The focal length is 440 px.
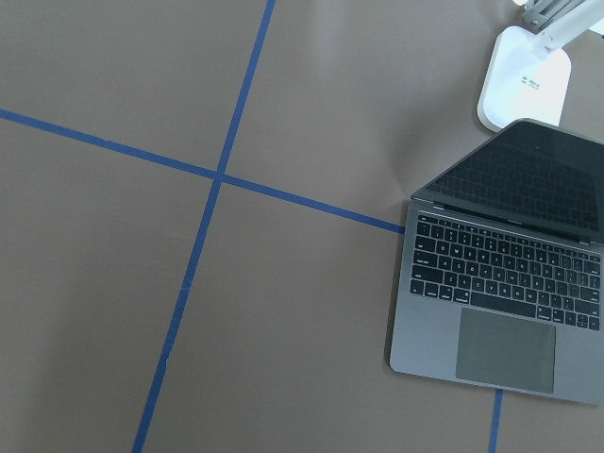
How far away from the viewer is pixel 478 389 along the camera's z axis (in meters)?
0.540

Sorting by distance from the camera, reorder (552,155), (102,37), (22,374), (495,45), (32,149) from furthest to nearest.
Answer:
(495,45) > (102,37) > (32,149) > (22,374) > (552,155)

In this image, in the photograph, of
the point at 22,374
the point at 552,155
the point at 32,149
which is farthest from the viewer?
the point at 32,149

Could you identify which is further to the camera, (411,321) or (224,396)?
(411,321)

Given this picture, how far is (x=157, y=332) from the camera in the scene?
1.568ft

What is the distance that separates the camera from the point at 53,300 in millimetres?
463

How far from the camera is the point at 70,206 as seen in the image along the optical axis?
1.587ft

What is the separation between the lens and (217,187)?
52.2 centimetres

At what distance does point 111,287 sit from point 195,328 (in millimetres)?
101

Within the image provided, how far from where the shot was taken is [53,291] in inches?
18.28

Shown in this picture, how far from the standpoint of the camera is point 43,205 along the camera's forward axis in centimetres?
47.8

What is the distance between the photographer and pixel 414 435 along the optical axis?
513mm

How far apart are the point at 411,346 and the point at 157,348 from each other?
29.5 cm

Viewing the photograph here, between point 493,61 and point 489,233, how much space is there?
0.254 meters

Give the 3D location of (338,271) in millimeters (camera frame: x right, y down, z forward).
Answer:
(44, 52, 532)

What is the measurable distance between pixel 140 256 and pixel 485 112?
49.1 centimetres

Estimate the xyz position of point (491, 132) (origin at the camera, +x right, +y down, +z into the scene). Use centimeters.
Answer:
(26.7, -13.5, 61.8)

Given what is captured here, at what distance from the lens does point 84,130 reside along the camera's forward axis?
502mm

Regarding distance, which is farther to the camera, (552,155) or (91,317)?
(91,317)

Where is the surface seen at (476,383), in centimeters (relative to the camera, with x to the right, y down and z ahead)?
(21.3, 19.0, 53.5)

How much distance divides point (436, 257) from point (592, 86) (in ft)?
1.291

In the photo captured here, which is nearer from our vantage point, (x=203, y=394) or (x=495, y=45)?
(x=203, y=394)

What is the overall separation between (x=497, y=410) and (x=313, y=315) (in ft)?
0.853
